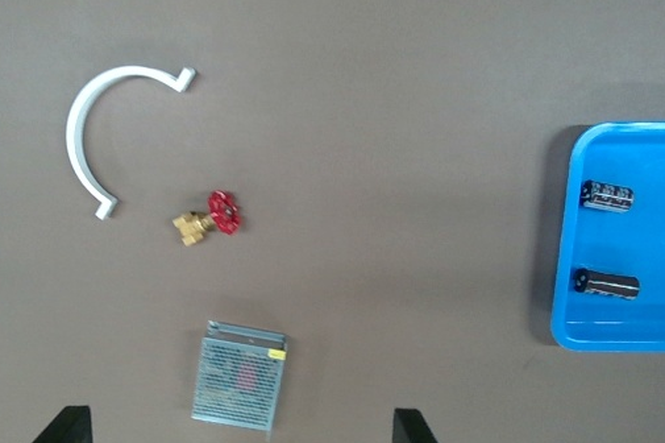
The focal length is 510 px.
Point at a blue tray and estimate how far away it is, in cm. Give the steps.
Position in the image: (643, 243)
Edge pixels: (621, 123), (621, 351)
Span in the image = 351 - 123 = 228 px
Real span: about 26.3 cm
Distance = focal length * real span / span in the image = 510 * 26.3 / 228 = 58.8 cm
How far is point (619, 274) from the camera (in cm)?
58.3
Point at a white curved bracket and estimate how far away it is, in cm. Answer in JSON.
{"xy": [90, 92], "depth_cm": 56.5}
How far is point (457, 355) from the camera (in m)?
0.64
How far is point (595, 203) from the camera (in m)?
0.56
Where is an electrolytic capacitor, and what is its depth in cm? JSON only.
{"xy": [593, 282], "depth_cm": 58.0}
